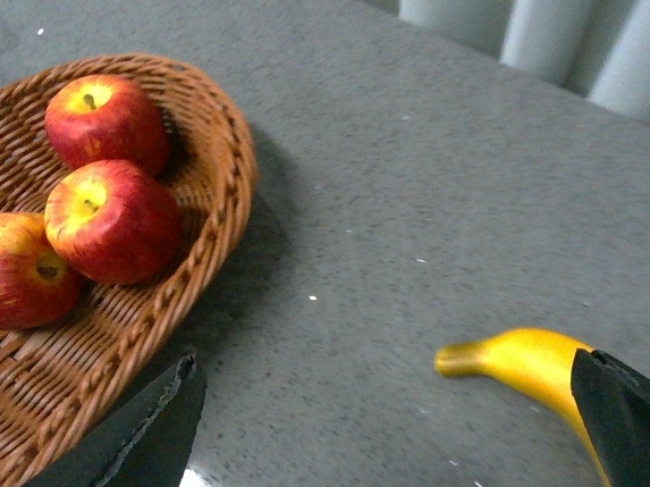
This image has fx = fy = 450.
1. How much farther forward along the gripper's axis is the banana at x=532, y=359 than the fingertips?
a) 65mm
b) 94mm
b)
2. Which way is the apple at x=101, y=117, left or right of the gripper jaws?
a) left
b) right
a)
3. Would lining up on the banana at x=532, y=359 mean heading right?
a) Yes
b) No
a)
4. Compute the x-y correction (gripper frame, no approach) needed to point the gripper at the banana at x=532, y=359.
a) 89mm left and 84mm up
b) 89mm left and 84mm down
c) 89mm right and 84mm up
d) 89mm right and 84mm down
d)
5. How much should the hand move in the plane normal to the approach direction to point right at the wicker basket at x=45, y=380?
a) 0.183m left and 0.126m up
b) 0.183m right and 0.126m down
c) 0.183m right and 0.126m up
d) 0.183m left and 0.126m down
d)
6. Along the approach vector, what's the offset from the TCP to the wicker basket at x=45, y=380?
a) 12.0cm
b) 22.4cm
a)
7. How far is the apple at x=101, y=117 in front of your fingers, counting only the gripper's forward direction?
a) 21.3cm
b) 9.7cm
a)
